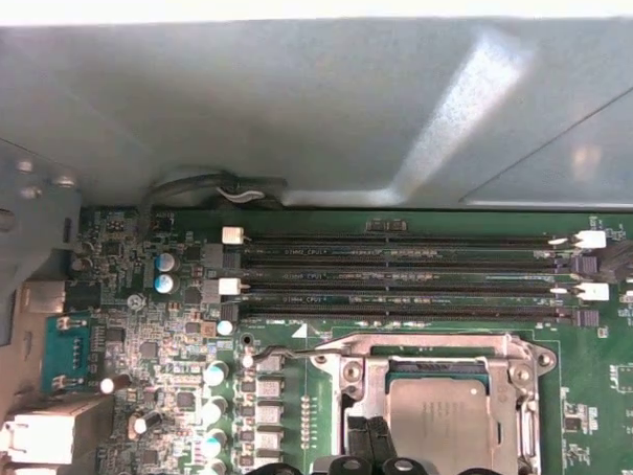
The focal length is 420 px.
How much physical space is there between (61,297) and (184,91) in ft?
0.380

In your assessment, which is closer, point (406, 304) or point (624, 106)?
point (624, 106)

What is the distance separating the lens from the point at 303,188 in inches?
6.70

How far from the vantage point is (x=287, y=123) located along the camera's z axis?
3.98 inches

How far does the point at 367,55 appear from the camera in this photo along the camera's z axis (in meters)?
0.071

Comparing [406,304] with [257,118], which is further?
[406,304]

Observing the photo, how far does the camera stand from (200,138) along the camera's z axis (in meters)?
0.111

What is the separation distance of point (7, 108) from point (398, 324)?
0.148 meters

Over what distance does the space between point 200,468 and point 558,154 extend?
176 millimetres

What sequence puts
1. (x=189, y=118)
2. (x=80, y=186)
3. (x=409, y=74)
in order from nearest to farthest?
(x=409, y=74), (x=189, y=118), (x=80, y=186)

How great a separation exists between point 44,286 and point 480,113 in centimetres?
16.3

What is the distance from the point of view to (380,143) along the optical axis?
0.114 metres

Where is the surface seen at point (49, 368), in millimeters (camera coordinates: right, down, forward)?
(-111, 55, 169)

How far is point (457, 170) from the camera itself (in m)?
0.125

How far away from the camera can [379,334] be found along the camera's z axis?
0.574 feet

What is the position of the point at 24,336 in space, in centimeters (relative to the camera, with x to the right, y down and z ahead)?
(-11.3, 3.8, 15.8)

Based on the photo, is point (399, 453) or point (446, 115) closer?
point (446, 115)

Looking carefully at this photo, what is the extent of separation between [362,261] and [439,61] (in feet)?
0.377

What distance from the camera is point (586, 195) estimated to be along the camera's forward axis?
0.520 feet

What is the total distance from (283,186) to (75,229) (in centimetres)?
7.8

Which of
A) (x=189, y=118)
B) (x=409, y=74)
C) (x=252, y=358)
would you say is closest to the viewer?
(x=409, y=74)

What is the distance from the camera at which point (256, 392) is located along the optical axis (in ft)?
0.554

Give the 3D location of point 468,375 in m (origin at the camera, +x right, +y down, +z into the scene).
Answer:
(0.062, 0.056, 0.167)
